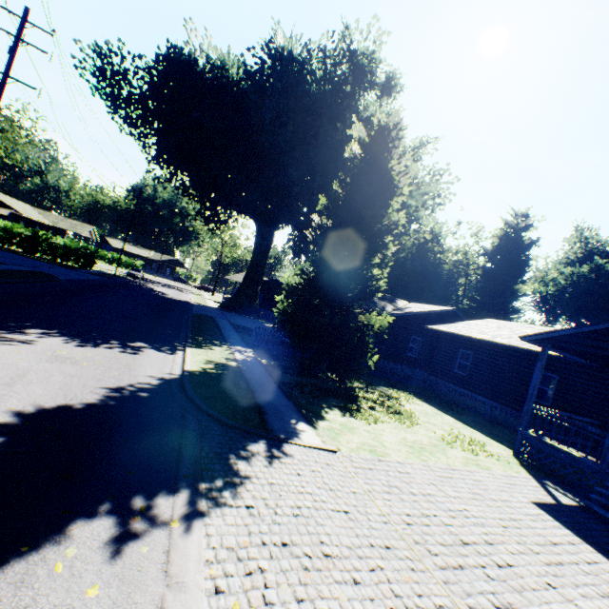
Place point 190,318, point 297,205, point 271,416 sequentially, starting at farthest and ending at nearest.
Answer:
point 297,205 > point 190,318 > point 271,416

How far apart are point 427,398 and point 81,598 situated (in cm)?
1898

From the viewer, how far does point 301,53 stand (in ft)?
119

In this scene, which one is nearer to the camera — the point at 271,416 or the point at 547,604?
the point at 547,604

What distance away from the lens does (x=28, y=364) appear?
6.92m

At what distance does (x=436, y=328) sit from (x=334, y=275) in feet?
35.9

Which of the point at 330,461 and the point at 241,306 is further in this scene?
the point at 241,306

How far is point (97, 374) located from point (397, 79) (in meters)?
45.8

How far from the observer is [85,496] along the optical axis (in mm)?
3779

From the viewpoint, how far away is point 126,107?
29.0m

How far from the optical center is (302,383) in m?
13.1

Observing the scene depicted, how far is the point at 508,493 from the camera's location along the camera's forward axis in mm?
7906

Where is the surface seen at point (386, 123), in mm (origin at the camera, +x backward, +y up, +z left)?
(-15430, 9185, -4171)

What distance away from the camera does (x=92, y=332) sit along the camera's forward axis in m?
11.1

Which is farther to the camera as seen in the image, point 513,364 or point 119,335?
point 513,364

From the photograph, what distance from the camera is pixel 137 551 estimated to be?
10.7ft

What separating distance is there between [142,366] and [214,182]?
26666mm

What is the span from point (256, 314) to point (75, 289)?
80.6ft

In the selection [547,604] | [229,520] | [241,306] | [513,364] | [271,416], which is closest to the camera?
[229,520]

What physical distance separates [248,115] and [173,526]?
35.5 m

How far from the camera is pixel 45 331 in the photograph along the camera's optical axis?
9594 millimetres

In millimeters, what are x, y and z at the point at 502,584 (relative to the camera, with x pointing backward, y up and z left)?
(-4480, -4123, -2919)

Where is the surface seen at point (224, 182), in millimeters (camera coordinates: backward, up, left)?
(-31344, 12586, 8277)
